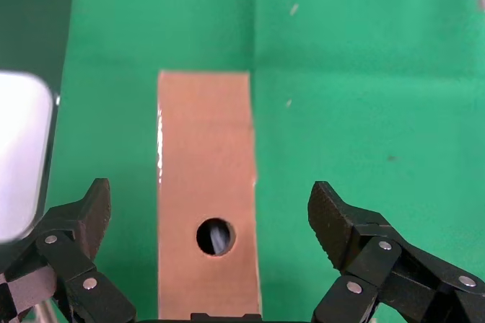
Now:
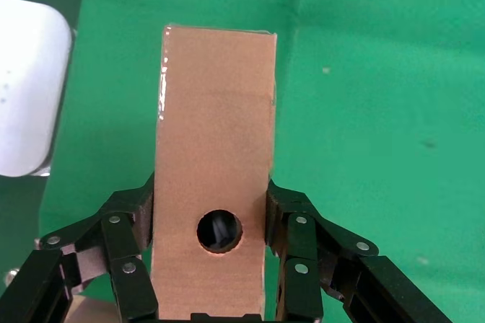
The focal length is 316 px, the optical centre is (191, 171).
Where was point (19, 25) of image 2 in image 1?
[2, 96]
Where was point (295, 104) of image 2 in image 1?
[267, 136]
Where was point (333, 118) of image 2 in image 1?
[302, 144]
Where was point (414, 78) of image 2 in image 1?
[365, 101]
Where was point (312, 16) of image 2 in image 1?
[268, 59]
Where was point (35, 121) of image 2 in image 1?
[22, 182]
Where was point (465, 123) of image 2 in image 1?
[417, 134]
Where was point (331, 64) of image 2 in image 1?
[292, 98]
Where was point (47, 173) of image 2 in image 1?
hidden
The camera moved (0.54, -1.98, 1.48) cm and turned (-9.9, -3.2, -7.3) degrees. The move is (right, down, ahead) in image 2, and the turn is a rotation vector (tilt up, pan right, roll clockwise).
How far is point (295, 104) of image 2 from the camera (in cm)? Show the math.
Match in image 1: (267, 136)
Lens distortion: small
Corrected for the turn = (267, 136) rotated by (9.9, 3.2, 7.3) degrees = (296, 90)
Shift in y = 90 - 104 = -14 px
Pixels from centre = 90 - 171 = -81 px
Depth = (focal length · move down - pixels from centre · move ahead) / shift = (316 · (-1.98) - (-81) · 1.48) / (-14) = (-625.68 - (-119.88)) / (-14) = -505.8 / (-14) = 36.1 cm
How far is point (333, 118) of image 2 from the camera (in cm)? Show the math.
Match in image 1: (302, 144)
Lens distortion: small
Corrected for the turn = (302, 144) rotated by (9.9, 3.2, 7.3) degrees = (332, 103)
Shift in y = 103 - 118 = -15 px
Pixels from centre = 103 - 171 = -68 px
Depth = (focal length · move down - pixels from centre · move ahead) / shift = (316 · (-1.98) - (-68) · 1.48) / (-15) = (-625.68 - (-100.64)) / (-15) = -525.04 / (-15) = 35.0 cm
